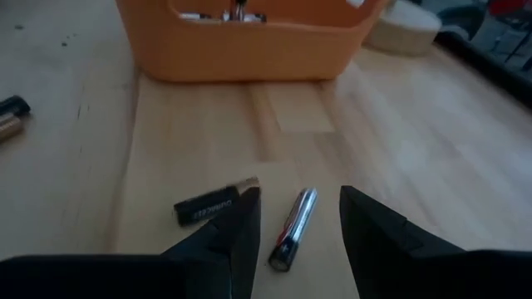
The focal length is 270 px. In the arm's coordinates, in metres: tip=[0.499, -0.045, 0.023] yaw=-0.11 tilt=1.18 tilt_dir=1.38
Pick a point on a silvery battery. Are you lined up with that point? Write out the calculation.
Silvery battery: at (296, 226)
Going straight down, the gripper lands at: (280, 230)
Offset right in the picture ≈ 0.007 m
Offset up in the picture ≈ 0.002 m
Picture right, in the arm's axes = (cos(yaw), sin(yaw)) = (cos(-0.11), sin(-0.11)) = (0.994, -0.110)
Picture up, in the arm's axes = (-sin(yaw), cos(yaw)) = (0.110, 0.994)
Move = offset right × picture right + offset up × picture up = 0.007 × (0.994, -0.110) + 0.002 × (0.110, 0.994) = (0.007, 0.001) m
Target = tip + move = (0.499, -0.045) + (0.007, 0.001) = (0.506, -0.044) m
Distance to move = √(0.007² + 0.001²) = 0.007 m
Lined up (within 0.02 m)? 0.007 < 0.02, so yes
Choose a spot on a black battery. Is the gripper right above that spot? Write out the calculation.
Black battery: at (211, 206)
Going straight down, the gripper lands at: (280, 230)
Offset right in the picture ≈ -0.034 m
Offset up in the picture ≈ 0.007 m
Picture right, in the arm's axes = (cos(yaw), sin(yaw)) = (cos(-0.11), sin(-0.11)) = (0.994, -0.110)
Picture up, in the arm's axes = (-sin(yaw), cos(yaw)) = (0.110, 0.994)
Move = offset right × picture right + offset up × picture up = -0.034 × (0.994, -0.110) + 0.007 × (0.110, 0.994) = (-0.033, 0.011) m
Target = tip + move = (0.499, -0.045) + (-0.033, 0.011) = (0.466, -0.034) m
Distance to move = √((-0.033)² + 0.011²) = 0.035 m
Lined up (within 0.02 m)? 0.035 ≥ 0.02, so no
